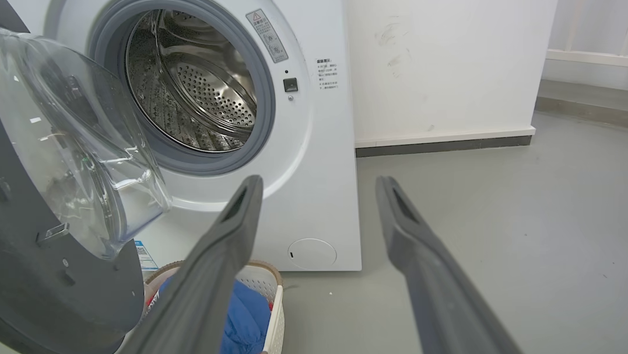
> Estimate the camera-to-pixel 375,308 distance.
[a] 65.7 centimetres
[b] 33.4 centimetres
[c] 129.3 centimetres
a
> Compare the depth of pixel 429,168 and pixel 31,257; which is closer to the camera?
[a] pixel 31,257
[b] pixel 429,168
a
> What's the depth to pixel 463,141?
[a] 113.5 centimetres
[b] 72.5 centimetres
a
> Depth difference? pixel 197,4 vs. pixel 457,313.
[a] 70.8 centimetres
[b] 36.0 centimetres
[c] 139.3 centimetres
b
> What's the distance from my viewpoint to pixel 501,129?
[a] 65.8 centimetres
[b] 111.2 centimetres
b
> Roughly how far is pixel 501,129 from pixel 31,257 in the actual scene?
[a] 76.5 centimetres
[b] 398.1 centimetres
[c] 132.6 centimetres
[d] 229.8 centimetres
c
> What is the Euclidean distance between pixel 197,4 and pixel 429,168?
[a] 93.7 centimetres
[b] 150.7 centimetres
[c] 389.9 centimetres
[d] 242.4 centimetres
a
